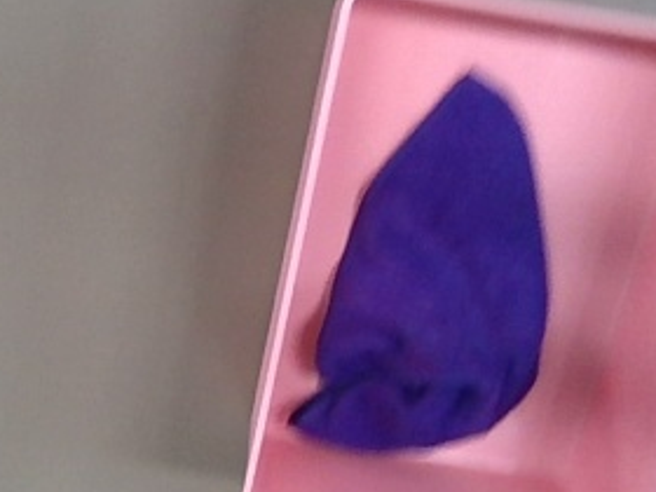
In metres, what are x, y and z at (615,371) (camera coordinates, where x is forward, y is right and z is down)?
(0.621, 0.180, 0.080)

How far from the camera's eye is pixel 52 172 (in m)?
0.551

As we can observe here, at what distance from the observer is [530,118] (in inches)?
22.62

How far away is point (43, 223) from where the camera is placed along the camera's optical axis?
561 mm

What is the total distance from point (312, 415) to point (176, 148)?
7.80 inches

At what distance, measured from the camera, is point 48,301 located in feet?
1.902

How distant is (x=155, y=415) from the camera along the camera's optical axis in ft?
2.023

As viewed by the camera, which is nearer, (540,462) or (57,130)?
(57,130)

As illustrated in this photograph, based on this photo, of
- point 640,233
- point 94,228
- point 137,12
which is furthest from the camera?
point 640,233

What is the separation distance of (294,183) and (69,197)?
0.143m

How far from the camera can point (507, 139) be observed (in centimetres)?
57.1

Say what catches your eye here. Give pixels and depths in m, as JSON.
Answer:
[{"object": "cloth", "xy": [434, 277], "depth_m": 0.580}]

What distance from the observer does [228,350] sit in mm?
607

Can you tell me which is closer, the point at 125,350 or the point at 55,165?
the point at 55,165

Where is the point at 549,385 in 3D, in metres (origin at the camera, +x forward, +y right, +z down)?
(0.637, 0.144, 0.092)

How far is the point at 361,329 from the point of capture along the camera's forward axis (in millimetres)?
586

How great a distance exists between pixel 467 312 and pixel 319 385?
11.0 centimetres

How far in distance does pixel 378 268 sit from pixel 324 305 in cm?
4.7
